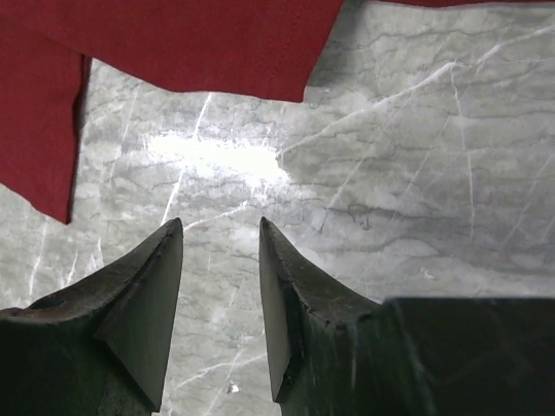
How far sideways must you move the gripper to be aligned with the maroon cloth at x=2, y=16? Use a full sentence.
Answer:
Laterally, the maroon cloth lies away from the gripper tips by 0.131m to the left.
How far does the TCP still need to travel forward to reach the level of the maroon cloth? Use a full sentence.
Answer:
Looking down the gripper's axis, the fingertips are behind the maroon cloth by 0.140m.
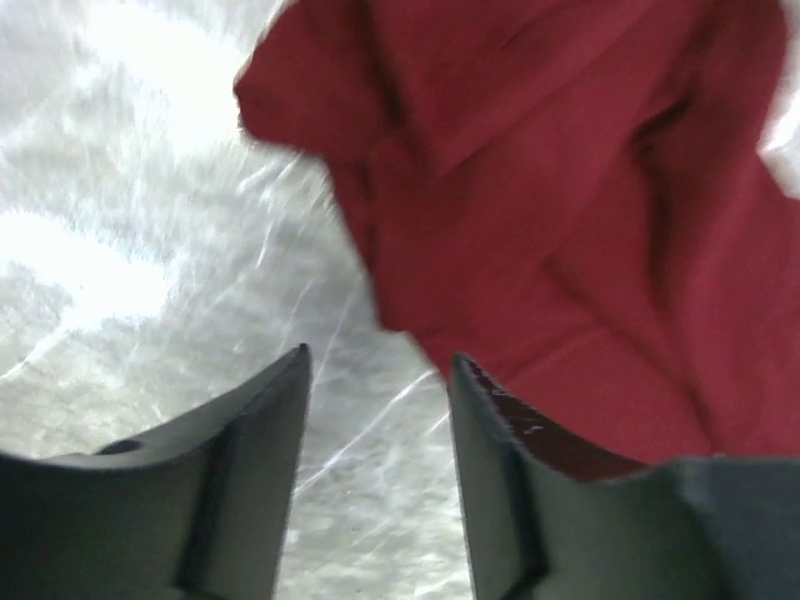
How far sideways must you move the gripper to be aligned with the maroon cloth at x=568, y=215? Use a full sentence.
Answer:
Laterally, the maroon cloth lies away from the gripper tips by 0.082m to the right.
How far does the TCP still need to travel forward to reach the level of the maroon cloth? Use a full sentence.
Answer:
Looking down the gripper's axis, the fingertips are behind the maroon cloth by 0.091m.
